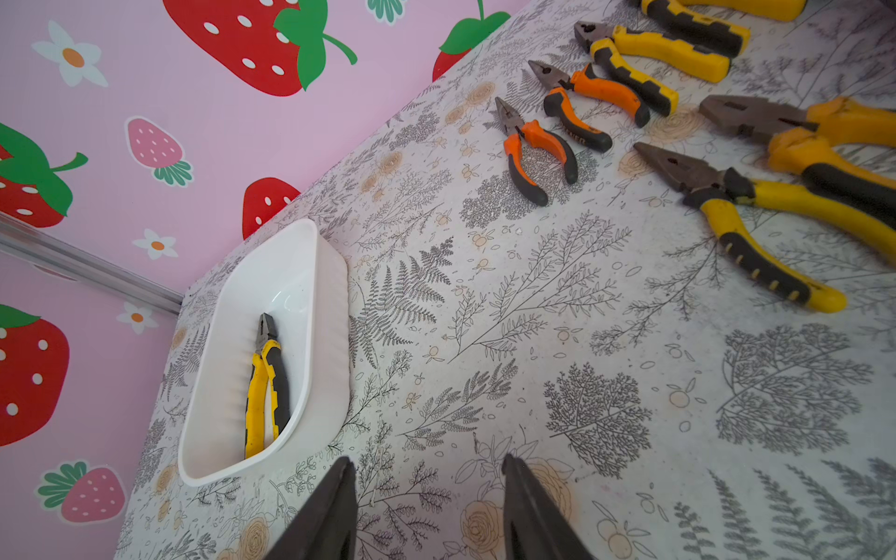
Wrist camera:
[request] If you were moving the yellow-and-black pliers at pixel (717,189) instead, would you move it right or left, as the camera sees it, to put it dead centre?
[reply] left
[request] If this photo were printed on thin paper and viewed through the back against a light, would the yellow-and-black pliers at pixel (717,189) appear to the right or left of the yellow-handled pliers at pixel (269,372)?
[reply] left
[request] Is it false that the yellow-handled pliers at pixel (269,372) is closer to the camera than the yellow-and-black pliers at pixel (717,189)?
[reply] yes
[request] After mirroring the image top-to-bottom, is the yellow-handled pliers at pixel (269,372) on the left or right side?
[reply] left
